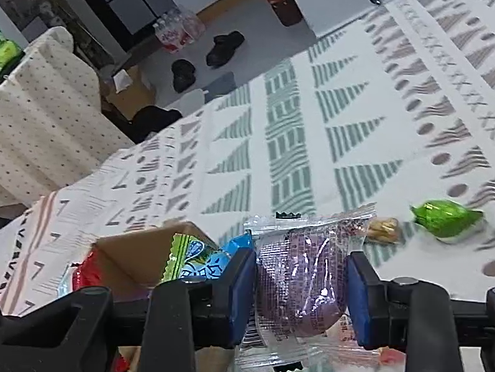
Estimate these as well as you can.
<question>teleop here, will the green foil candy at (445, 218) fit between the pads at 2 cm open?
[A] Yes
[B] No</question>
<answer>B</answer>
